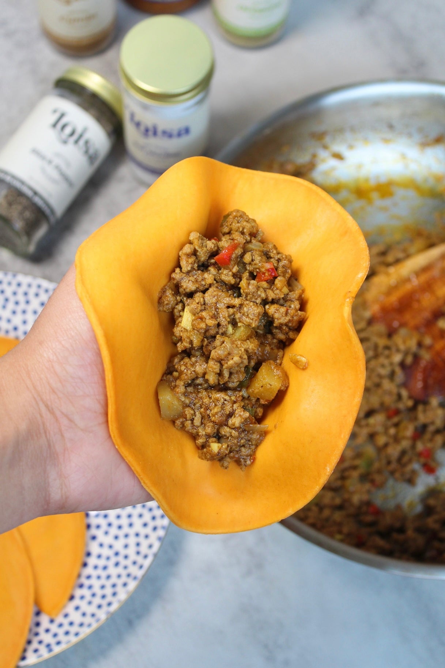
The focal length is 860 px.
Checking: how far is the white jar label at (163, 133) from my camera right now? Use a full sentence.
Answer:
The white jar label at (163, 133) appears at a camera distance of 43.0 cm.
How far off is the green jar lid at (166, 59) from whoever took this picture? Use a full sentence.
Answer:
The green jar lid at (166, 59) sits 40.7 cm from the camera.
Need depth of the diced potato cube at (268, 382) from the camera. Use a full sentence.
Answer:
In camera coordinates, the diced potato cube at (268, 382) has a depth of 32.9 cm.
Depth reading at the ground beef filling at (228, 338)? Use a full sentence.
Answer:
The photo places the ground beef filling at (228, 338) at a depth of 32.6 cm.
